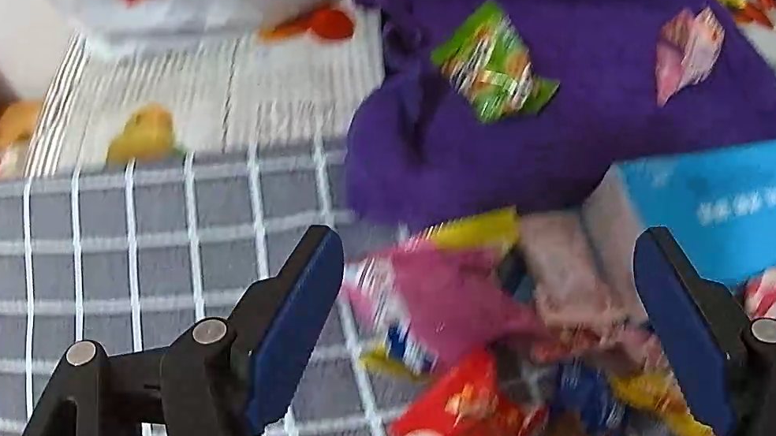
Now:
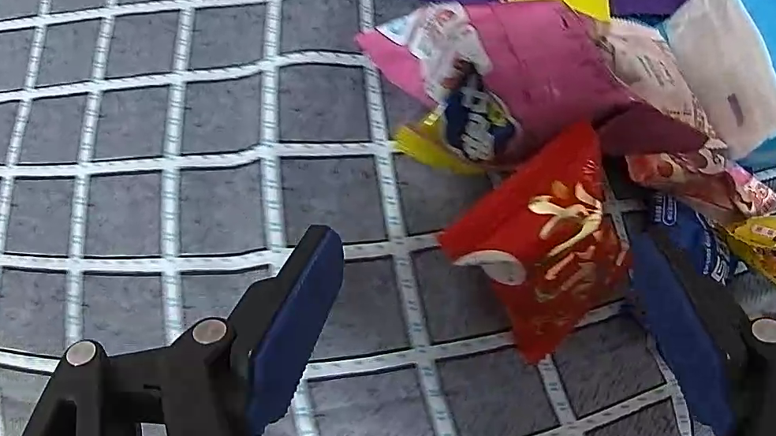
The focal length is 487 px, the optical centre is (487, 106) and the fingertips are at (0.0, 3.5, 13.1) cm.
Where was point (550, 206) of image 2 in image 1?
[461, 402]
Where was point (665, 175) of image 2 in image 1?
[565, 351]
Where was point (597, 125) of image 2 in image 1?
[492, 345]
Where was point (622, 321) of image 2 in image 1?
out of view
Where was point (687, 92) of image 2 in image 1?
[589, 278]
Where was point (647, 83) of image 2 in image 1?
[550, 281]
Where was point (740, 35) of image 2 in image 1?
[631, 229]
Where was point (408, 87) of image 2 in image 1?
[366, 314]
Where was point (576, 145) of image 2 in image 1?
[477, 362]
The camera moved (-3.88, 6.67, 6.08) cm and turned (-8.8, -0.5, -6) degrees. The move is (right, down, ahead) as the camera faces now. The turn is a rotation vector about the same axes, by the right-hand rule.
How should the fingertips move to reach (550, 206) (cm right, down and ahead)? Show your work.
Same point in image 1: (461, 402)
Lens distortion: too large to triangulate
Depth ≈ 13.2 cm
Right of the camera = (x − centre x) × depth ÷ focal length = (550 − 487) × 13.2 ÷ 487 = 1.7 cm
Down from the camera = (y − centre y) × depth ÷ focal length = (206 − 106) × 13.2 ÷ 487 = 2.7 cm
Offset = (right, down, depth) − fingertips = (1.7, 2.7, 13.2) − (0.0, 3.5, 13.1) = (1.7, -0.8, 0.1) cm
Between the fingers? yes
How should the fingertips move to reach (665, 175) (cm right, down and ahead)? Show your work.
Same point in image 1: (565, 351)
Lens distortion: large, but it has little effect on this depth
With the camera's turn undone = (565, 351) rotated by (8.8, 0.5, 6) degrees = (544, 270)
Parallax in x = 544 − 665 = -121 px
Pixels from centre = 544 − 487 = 57 px
Depth = (focal length × move right − pixels from centre × move ahead) ÷ parallax = (487 × (-3.88) − 57 × 6.08) ÷ (-121) = (-1889.56 − 346.56) ÷ (-121) = -2236.12 ÷ (-121) = 18.5 cm
Right of the camera ≈ 7.1 cm
Down from the camera ≈ 2.7 cm
Offset = (right, down, depth) − fingertips = (7.1, 2.7, 18.5) − (0.0, 3.5, 13.1) = (7.1, -0.8, 5.4) cm
Between the fingers? no
